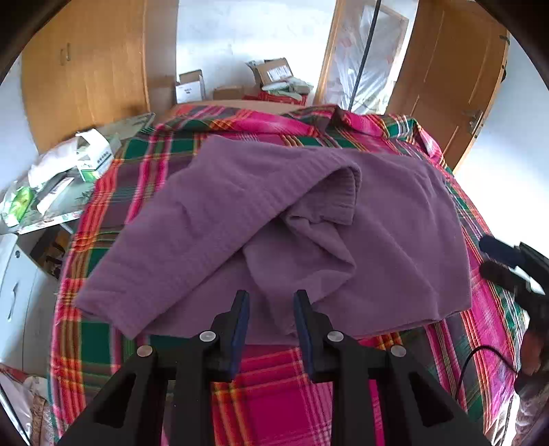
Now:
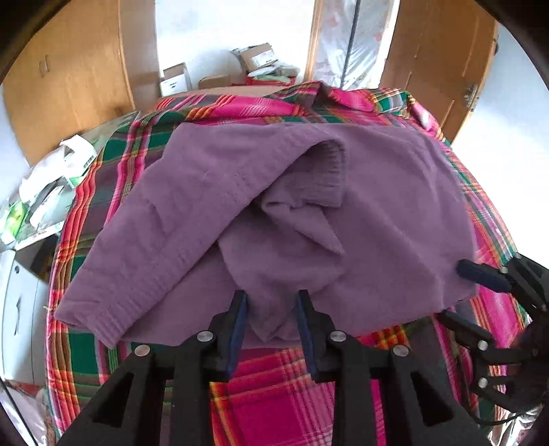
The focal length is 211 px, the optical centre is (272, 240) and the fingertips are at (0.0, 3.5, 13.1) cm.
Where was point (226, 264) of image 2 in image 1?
[249, 268]
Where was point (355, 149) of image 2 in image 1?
[367, 174]
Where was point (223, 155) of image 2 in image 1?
[252, 170]
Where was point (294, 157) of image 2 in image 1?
[318, 179]
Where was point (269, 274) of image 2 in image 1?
[287, 278]
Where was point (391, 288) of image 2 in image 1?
[392, 298]
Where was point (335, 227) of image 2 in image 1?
[346, 242]
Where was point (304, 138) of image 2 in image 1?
[326, 163]
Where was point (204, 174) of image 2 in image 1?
[235, 186]
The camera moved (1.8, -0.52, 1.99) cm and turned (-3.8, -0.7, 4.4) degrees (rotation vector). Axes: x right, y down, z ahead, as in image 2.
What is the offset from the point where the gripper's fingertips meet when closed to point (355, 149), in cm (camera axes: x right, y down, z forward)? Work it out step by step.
Match in image 1: (367, 174)
Lens distortion: too large to triangulate
Estimated depth ≈ 17.4 cm
Right of the camera ≈ 7.9 cm
Down from the camera ≈ -8.7 cm
From the fingertips = (right, down, depth) − fingertips = (7.9, -8.7, 17.4) − (0.0, 3.5, 13.1) = (7.9, -12.2, 4.3) cm
Between the fingers? no
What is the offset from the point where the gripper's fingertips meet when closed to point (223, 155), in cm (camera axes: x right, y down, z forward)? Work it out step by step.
Match in image 1: (252, 170)
Lens distortion: too large to triangulate
Estimated depth ≈ 14.4 cm
Right of the camera ≈ -3.6 cm
Down from the camera ≈ -6.3 cm
From the fingertips = (right, down, depth) − fingertips = (-3.6, -6.3, 14.4) − (0.0, 3.5, 13.1) = (-3.6, -9.8, 1.3) cm
Between the fingers? no
